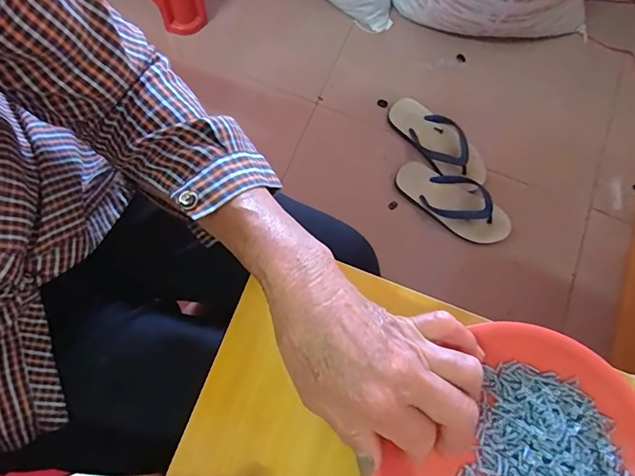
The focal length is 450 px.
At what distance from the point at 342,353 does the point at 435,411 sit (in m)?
0.07

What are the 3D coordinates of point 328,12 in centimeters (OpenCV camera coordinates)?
(2.1, -49.1, 99.5)

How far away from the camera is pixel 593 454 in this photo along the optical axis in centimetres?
32.2

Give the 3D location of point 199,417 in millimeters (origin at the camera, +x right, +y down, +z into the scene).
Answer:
(-84, 128, 319)

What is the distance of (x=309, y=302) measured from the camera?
26.5 cm

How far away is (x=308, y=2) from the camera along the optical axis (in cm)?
99.7

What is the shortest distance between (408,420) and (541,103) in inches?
36.85

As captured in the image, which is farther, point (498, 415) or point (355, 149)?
point (355, 149)

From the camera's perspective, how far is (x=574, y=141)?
984mm

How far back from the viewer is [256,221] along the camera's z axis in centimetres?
28.6

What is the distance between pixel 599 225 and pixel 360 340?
851 mm

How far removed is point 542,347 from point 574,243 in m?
0.66

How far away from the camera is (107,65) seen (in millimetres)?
290

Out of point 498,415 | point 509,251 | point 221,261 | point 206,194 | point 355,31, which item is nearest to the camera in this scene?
point 206,194

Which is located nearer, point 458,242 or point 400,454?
point 400,454

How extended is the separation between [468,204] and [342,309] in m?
0.68

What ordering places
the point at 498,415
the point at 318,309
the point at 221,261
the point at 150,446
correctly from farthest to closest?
the point at 221,261, the point at 150,446, the point at 498,415, the point at 318,309

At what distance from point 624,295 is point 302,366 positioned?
0.83 m

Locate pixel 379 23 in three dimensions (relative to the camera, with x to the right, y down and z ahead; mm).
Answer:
(135, -469, 1005)

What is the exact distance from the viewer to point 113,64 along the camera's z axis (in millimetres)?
291

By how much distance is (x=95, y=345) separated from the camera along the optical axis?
38.4 centimetres

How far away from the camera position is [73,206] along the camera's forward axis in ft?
1.20
